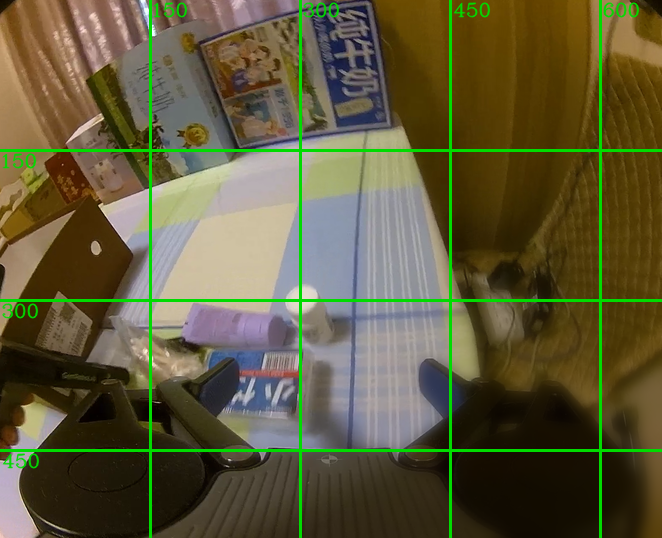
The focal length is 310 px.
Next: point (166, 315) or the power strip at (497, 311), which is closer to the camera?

point (166, 315)

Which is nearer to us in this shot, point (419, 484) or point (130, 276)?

point (419, 484)

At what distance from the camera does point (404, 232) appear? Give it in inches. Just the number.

12.1

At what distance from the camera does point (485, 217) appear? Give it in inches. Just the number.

28.5

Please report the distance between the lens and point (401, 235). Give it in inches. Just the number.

12.0

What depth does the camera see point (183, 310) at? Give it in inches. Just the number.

11.8

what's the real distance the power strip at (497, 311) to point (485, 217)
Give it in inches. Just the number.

12.0

